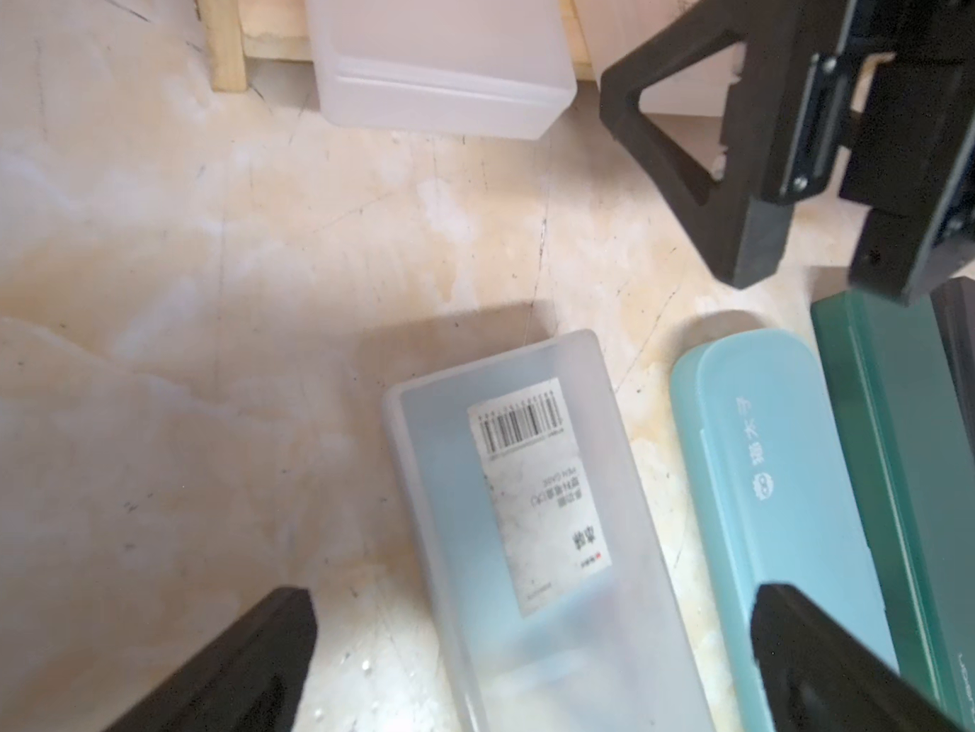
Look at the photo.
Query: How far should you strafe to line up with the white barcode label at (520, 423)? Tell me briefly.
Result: About 3 mm to the left.
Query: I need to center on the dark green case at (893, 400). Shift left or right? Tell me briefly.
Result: Looks like right.
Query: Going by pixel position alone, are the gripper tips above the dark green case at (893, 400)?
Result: No.
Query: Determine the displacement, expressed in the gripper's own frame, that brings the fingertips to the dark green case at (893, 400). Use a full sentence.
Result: Move the gripper 176 mm to the right, 41 mm down and 132 mm forward.
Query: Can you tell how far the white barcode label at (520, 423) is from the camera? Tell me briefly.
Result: Looks like 141 mm.
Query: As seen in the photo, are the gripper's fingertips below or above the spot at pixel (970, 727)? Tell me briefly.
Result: The gripper's fingertips appear above the spot at pixel (970, 727) in the photo.
